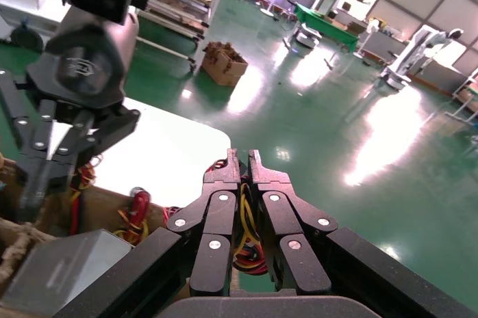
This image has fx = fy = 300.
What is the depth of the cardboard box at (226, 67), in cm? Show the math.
Physical size ≈ 46.6 cm
Edges: (207, 46), (238, 80)
Apparent size = √((238 - 207)² + (80 - 46)²) = 46 px
Distance from the camera = focal length × physical size / apparent size = 300 × 46.6 / 46 = 303.9 cm
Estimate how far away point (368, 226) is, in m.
2.430
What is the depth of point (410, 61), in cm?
631.1
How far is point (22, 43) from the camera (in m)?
2.152
